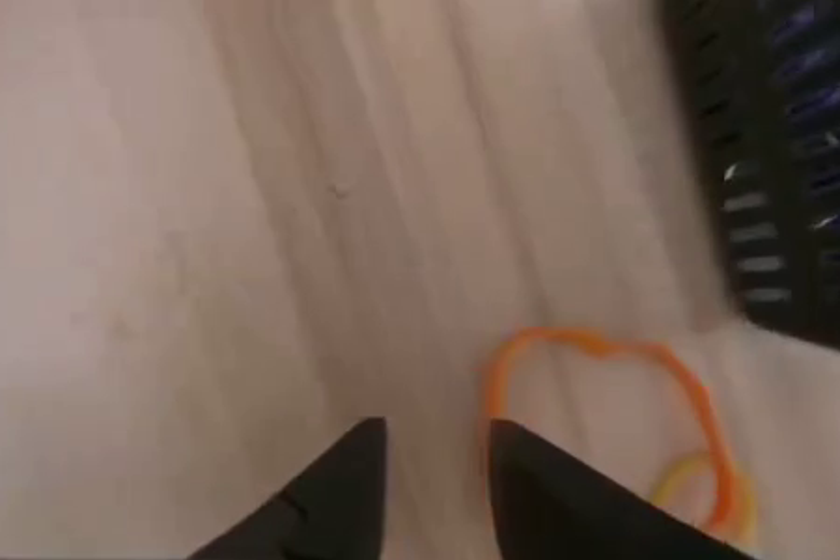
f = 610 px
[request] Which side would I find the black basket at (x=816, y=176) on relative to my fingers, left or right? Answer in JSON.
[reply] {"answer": "right"}
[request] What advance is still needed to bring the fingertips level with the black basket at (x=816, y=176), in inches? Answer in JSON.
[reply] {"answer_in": 0.5}
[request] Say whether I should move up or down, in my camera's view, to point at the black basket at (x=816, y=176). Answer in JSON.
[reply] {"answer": "up"}
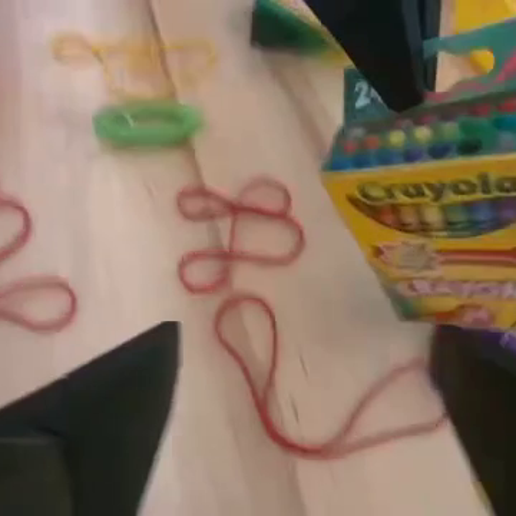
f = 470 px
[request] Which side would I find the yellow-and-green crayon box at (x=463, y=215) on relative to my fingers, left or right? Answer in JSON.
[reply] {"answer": "right"}
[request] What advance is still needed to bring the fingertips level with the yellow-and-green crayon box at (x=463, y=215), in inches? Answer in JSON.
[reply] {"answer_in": 1.9}
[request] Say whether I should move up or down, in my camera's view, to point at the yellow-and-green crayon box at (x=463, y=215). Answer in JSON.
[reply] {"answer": "up"}
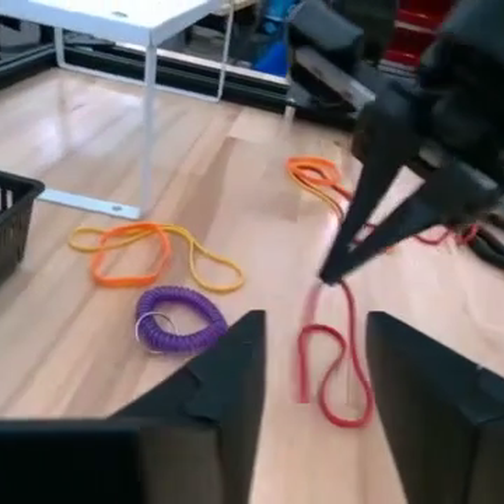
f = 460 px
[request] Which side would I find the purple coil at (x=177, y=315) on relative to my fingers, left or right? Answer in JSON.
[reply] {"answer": "left"}
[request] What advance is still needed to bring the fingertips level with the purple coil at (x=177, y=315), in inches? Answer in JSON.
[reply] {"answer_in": 5.8}
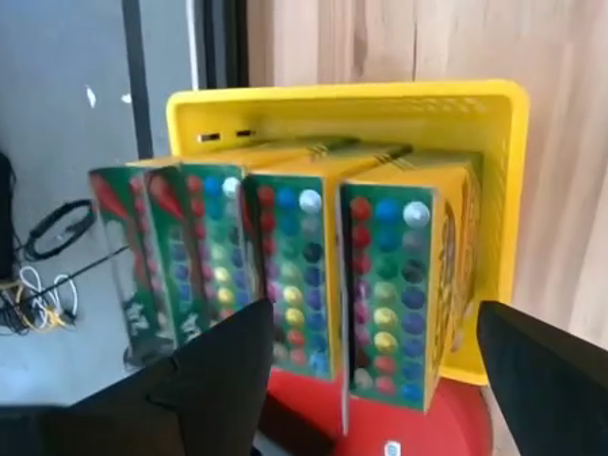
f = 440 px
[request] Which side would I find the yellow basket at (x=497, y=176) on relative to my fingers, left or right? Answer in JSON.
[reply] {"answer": "right"}
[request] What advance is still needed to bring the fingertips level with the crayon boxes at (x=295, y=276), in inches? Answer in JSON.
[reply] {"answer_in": 1.0}
